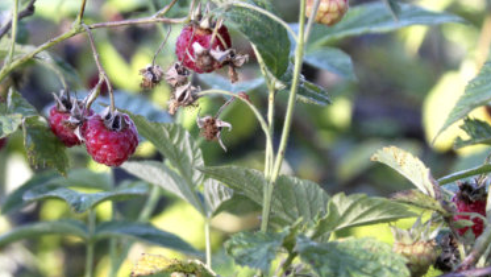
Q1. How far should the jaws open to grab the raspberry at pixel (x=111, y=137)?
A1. 16 mm

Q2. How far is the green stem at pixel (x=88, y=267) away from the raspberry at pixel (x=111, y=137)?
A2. 143 mm

